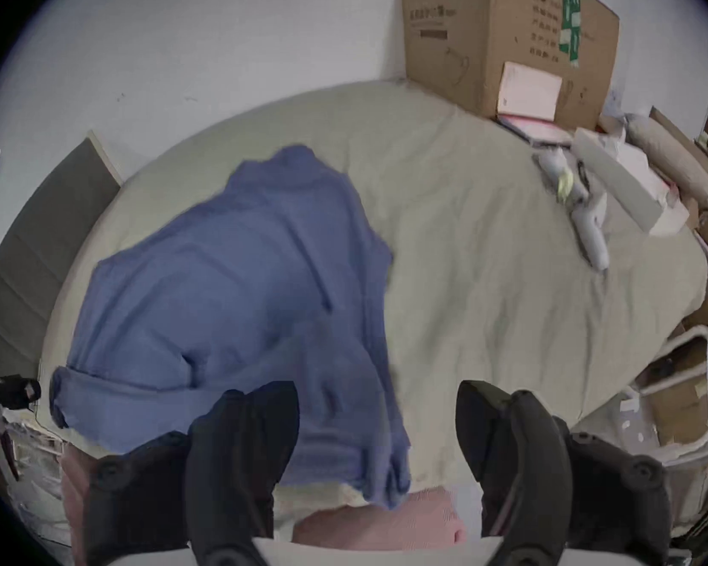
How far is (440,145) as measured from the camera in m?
0.367

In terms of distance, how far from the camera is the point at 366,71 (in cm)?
74.9

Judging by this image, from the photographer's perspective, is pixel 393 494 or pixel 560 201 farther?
pixel 560 201

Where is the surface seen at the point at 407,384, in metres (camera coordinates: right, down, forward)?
(0.041, 0.081, 0.178)

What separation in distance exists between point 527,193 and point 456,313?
242 mm

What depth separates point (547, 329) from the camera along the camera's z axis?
177 millimetres

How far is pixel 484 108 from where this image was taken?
1.425 feet

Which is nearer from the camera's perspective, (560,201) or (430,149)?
(560,201)

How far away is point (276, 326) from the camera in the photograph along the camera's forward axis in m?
0.232

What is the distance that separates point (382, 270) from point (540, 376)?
17.9 cm

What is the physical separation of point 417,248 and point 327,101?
66.1 centimetres

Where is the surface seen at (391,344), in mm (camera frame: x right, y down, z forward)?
(31, 52, 197)

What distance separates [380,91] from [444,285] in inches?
29.67

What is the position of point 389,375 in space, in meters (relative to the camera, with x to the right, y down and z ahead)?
(0.028, 0.074, 0.182)

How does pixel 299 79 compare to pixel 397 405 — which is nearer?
pixel 397 405

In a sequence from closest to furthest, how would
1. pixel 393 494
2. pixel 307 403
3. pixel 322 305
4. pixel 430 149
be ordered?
pixel 393 494, pixel 307 403, pixel 322 305, pixel 430 149

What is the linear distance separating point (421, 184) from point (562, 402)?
12.03 inches

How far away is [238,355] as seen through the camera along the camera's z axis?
0.220 meters

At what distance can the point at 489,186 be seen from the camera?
293 millimetres

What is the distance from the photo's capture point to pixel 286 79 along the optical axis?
2.397 ft

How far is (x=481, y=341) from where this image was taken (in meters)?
0.185

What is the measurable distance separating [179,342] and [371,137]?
447 mm

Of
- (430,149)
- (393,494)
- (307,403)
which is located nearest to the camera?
(393,494)
